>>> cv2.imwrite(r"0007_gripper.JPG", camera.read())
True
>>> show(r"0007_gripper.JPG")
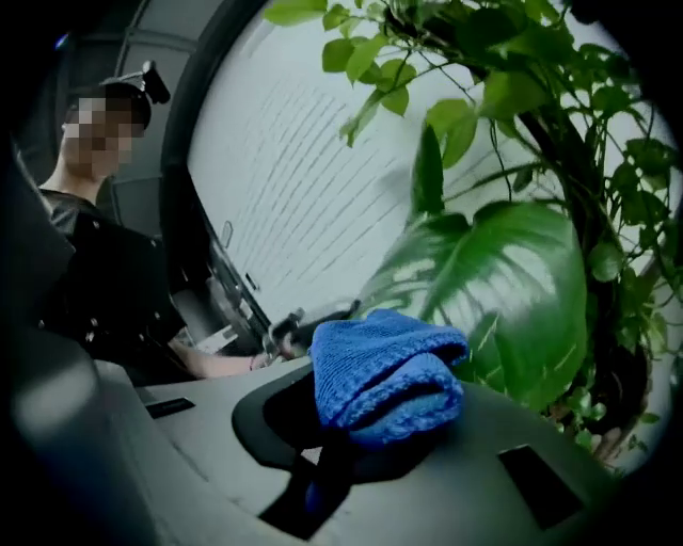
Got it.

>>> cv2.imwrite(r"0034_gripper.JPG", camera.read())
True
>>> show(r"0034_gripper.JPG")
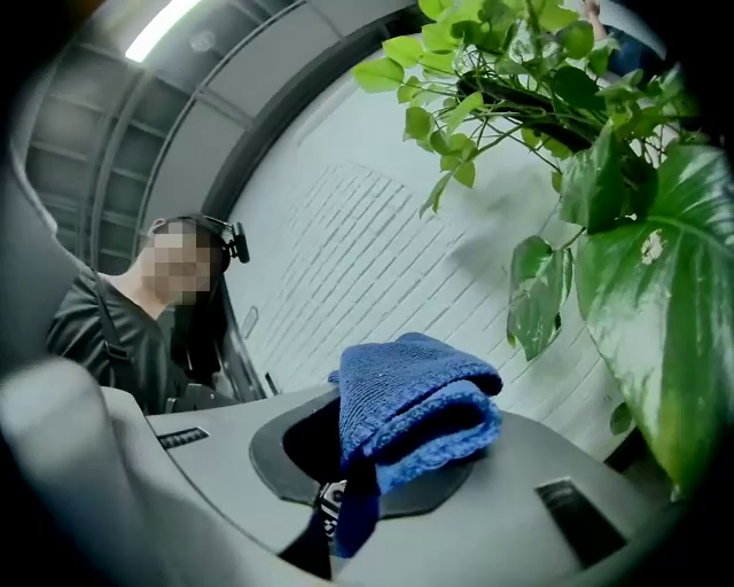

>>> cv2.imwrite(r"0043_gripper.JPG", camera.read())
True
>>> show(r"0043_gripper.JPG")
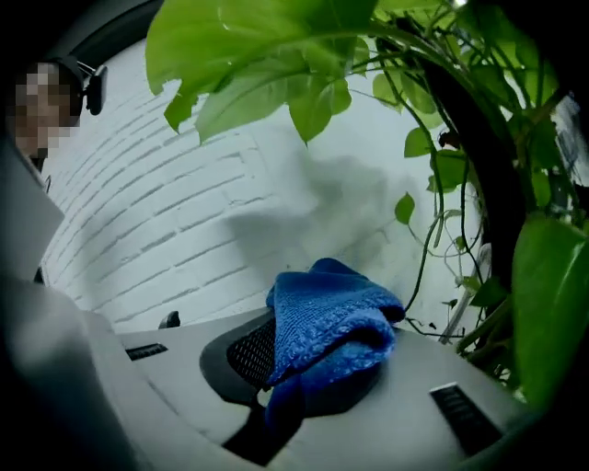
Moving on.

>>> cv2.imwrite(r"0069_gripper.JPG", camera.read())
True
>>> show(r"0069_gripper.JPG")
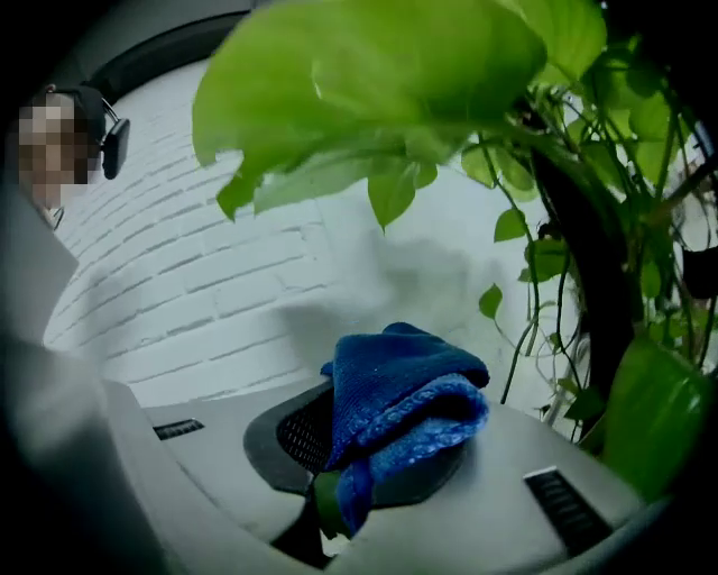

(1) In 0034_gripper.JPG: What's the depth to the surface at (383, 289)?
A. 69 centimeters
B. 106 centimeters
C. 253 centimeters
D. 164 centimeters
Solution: A
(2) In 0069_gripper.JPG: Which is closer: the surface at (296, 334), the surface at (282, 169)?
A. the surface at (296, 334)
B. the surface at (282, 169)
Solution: B
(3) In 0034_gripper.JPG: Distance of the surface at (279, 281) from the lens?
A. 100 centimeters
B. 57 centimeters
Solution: A
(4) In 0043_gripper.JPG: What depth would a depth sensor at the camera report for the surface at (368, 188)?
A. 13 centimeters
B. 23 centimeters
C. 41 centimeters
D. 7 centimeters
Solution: C
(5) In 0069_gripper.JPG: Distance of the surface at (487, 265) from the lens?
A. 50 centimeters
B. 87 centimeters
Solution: A
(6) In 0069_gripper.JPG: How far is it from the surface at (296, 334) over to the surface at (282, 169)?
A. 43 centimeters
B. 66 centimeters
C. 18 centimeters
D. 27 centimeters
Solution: D
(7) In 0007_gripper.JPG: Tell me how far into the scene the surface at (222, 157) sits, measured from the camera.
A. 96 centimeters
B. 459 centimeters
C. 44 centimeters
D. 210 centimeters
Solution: A
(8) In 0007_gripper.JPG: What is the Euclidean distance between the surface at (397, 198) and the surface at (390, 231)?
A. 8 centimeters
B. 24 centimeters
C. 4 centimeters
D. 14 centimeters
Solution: D
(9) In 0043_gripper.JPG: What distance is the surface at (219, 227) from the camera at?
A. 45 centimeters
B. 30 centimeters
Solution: B
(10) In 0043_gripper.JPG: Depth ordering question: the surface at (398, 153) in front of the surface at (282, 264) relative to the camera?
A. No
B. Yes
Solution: A
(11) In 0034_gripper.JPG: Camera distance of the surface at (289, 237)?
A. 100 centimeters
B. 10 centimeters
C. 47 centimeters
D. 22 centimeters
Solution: A
